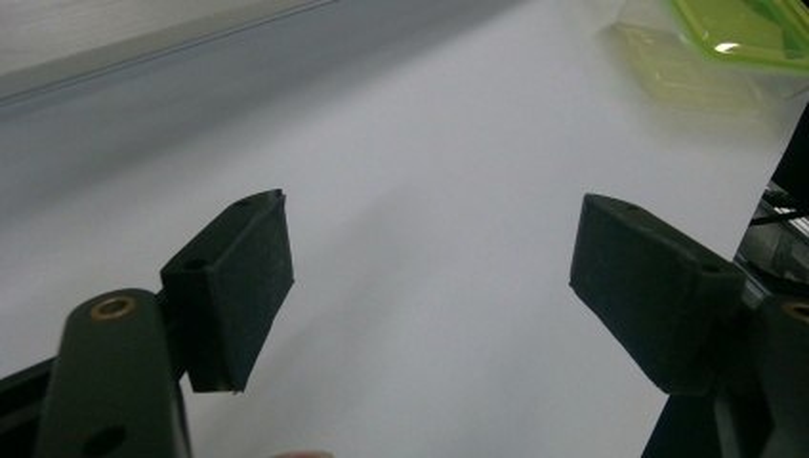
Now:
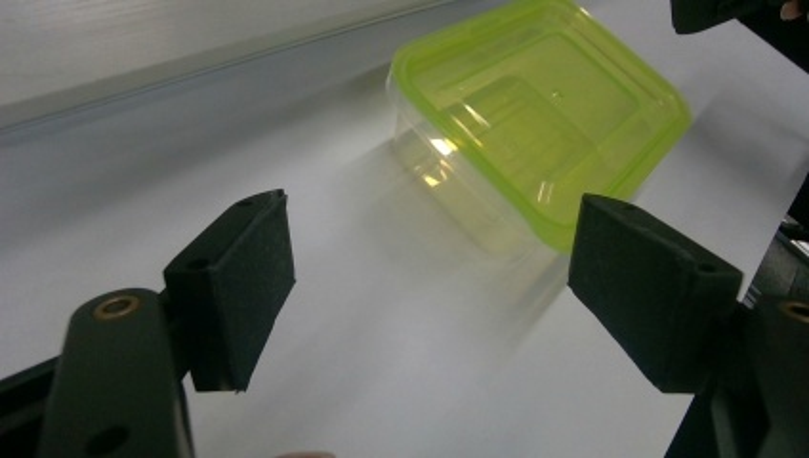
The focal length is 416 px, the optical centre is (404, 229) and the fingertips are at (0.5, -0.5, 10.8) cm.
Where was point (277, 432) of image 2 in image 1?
[280, 423]
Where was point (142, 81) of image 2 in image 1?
[127, 54]
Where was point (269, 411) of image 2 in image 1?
[271, 403]
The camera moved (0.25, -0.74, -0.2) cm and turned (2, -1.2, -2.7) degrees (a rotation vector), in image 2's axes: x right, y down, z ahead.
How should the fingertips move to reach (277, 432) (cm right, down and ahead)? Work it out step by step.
Match in image 1: (280, 423)
Lens distortion: small
Corrected for the turn = (280, 423) rotated by (-2, 1.2, 2.7) degrees = (278, 434)
Parallax in y = 434 − 432 = 2 px, too small to triangulate
Estimated depth ≈ 13.9 cm
Right of the camera = (x − centre x) × depth ÷ focal length = (277 − 404) × 13.9 ÷ 416 = -4.2 cm
Down from the camera = (y − centre y) × depth ÷ focal length = (432 − 229) × 13.9 ÷ 416 = 6.8 cm
From the fingertips = (right, down, depth) − fingertips = (-4.2, 6.8, 13.9) − (0.5, -0.5, 10.8) = (-4.7, 7.3, 3.1) cm
Would the fingertips close on that exact spot? no
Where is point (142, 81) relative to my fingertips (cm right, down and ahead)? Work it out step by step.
Match in image 1: (127, 54)
Lens distortion: small
Corrected for the turn = (127, 54) rotated by (-2, 1.2, 2.7) degrees = (151, 61)
Parallax in y = 61 − 81 = -20 px
Pixels from centre = 61 − 229 = -168 px
Depth = (focal length × move down − pixels from centre × move ahead) ÷ parallax = (416 × (-0.74) − (-168) × (-0.2)) ÷ (-20) = (-307.84 − 33.6) ÷ (-20) = -341.44 ÷ (-20) = 17.1 cm
Right of the camera ≈ -10.9 cm
Down from the camera ≈ -6.2 cm
From the fingertips = (right, down, depth) − fingertips = (-10.9, -6.2, 17.1) − (0.5, -0.5, 10.8) = (-11.4, -5.7, 6.3) cm
Would the fingertips close on that exact spot? no
